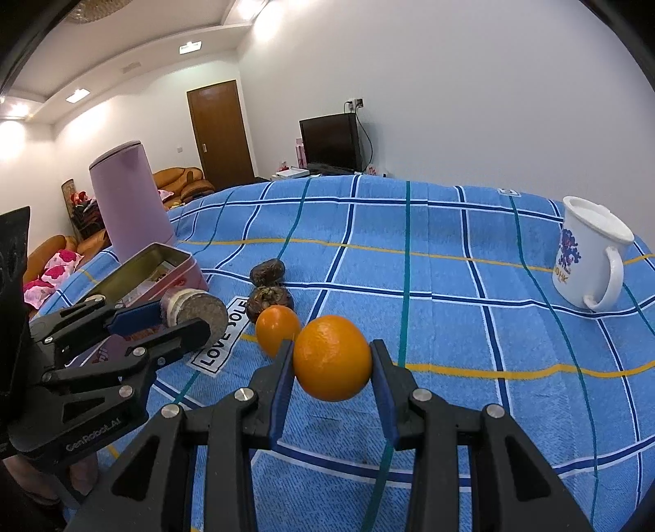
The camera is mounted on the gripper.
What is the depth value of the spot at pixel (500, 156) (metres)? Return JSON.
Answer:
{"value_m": 0.887}
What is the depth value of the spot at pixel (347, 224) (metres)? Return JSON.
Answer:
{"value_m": 0.332}
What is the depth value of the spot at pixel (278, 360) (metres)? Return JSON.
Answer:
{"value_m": 0.099}
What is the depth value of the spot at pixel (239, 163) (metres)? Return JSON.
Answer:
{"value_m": 3.850}
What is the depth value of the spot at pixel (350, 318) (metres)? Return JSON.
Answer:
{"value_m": 0.209}
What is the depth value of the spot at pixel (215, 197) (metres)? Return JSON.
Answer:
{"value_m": 0.433}
